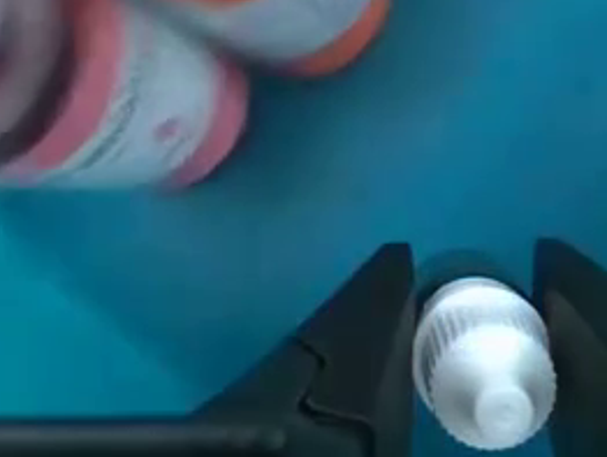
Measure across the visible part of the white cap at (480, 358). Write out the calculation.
Real span ≈ 2.1 cm
Edges: (463, 278), (499, 448)
Apparent span = sqrt((499 - 463)^2 + (448 - 278)^2) = 174 px
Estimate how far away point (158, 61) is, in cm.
11.1
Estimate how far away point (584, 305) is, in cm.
8.3
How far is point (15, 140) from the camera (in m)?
0.09
